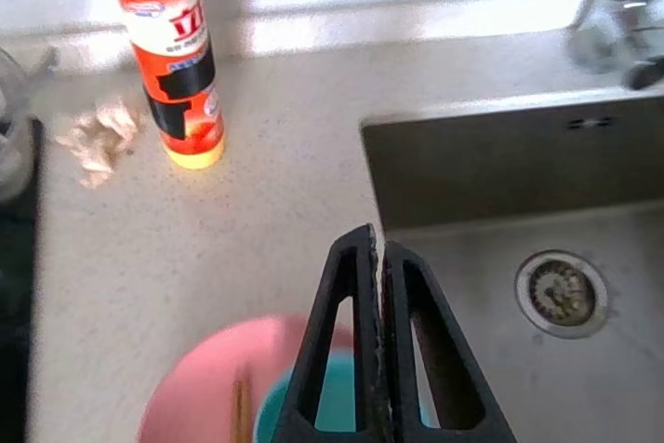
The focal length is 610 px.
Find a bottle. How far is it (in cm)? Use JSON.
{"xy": [169, 19], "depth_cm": 37.7}
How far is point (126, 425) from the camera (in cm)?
44.0
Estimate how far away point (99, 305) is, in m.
0.481
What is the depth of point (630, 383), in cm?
69.0
